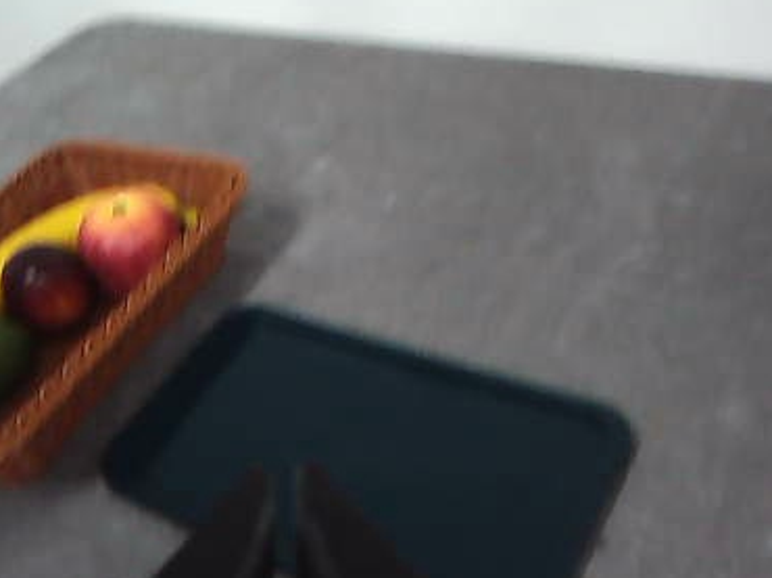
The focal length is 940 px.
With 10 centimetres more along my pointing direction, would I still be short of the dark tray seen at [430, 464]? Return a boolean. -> True
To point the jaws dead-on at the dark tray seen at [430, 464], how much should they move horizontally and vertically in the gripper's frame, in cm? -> right: 8.1; down: 20.8
